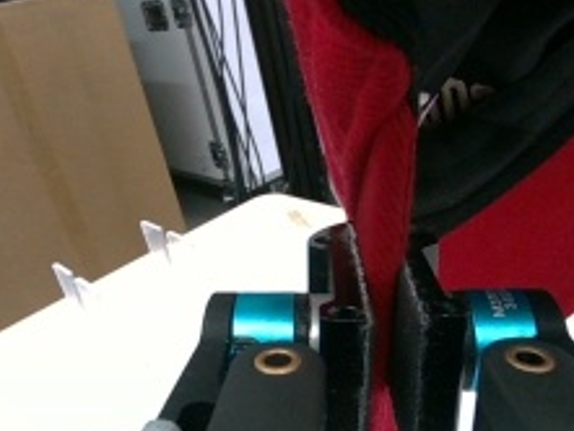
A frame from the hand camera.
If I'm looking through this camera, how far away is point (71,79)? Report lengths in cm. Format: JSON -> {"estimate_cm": 169.7}
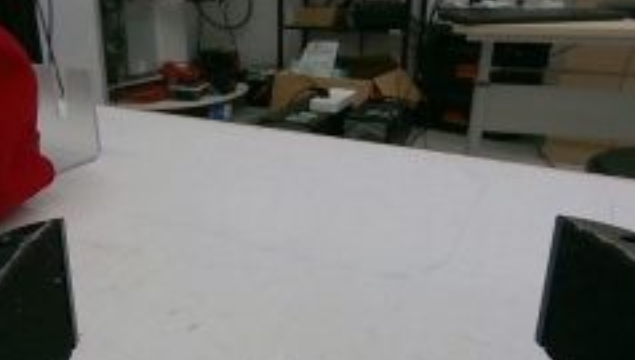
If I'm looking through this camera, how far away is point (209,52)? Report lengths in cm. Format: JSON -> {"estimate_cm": 339.2}
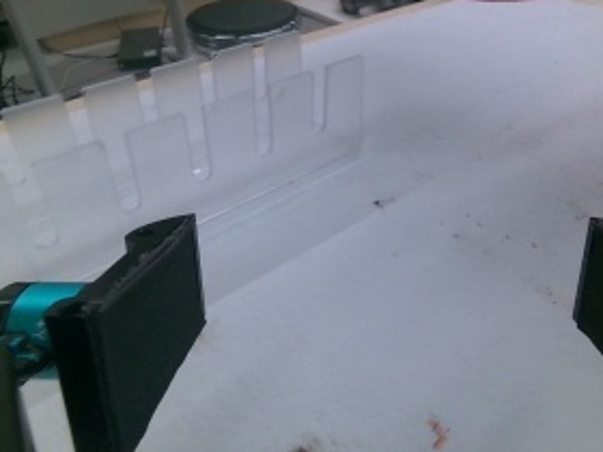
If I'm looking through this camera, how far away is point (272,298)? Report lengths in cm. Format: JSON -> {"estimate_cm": 22.8}
